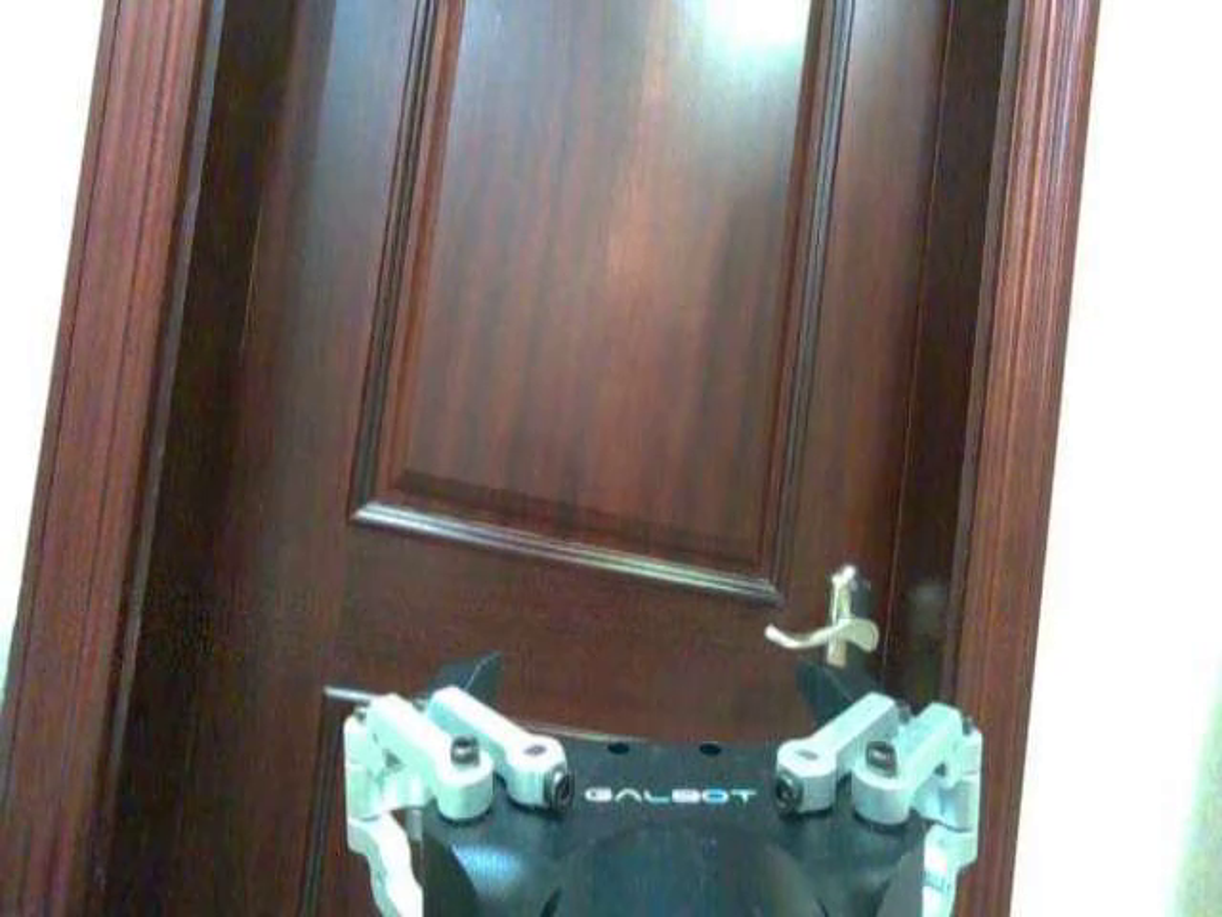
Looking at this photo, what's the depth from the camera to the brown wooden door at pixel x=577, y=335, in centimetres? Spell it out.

Sixty-two centimetres.

